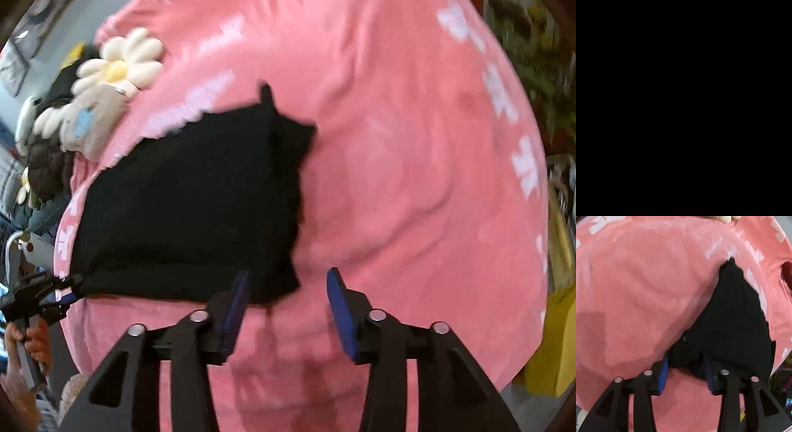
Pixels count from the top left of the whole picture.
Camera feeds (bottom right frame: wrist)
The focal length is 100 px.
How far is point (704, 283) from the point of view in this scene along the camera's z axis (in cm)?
15.3

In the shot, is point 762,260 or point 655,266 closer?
point 655,266

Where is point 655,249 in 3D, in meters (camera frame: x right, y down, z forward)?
(-0.047, -0.118, 0.128)

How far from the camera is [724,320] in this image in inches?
5.98

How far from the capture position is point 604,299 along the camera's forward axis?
0.092 meters

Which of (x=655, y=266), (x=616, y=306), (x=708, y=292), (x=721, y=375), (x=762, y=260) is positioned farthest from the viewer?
(x=762, y=260)

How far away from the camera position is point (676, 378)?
119 mm

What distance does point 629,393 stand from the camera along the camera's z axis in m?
0.062

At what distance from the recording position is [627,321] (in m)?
0.103

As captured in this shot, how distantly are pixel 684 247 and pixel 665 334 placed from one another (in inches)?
6.20

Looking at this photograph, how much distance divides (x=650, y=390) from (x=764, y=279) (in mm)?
839

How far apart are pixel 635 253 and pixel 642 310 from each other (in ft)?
0.310

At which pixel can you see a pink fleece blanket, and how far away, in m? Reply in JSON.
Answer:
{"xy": [633, 295], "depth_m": 0.108}

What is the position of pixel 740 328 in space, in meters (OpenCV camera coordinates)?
(0.103, 0.008, 0.166)

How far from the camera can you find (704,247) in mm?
173

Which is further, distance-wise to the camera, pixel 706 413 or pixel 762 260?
pixel 762 260

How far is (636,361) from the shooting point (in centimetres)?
10.2

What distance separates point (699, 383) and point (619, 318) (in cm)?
13.9
